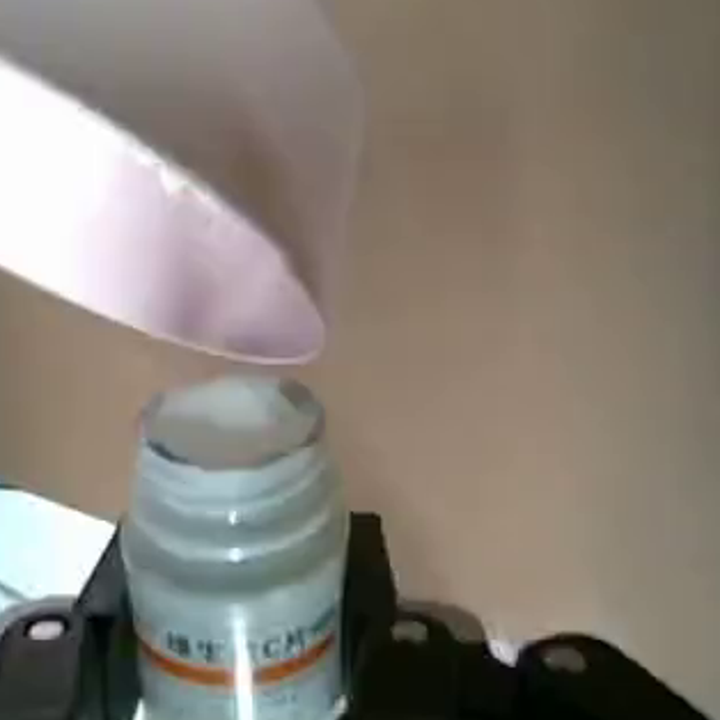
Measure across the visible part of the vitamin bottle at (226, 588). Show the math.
Real size ≈ 3.0 cm
Edges: (127, 585), (343, 592)
Apparent size = sqrt((343 - 127)^2 + (592 - 585)^2) = 216 px
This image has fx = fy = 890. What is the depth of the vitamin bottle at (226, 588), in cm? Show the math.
Distance = focal length * real size / apparent size = 890 * 3.0 / 216 = 12.4 cm
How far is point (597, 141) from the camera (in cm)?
32.2
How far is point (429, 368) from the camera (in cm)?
42.1
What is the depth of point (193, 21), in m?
0.11
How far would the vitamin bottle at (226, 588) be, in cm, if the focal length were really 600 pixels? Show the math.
Distance = focal length * real size / apparent size = 600 * 3.0 / 216 = 8.3 cm
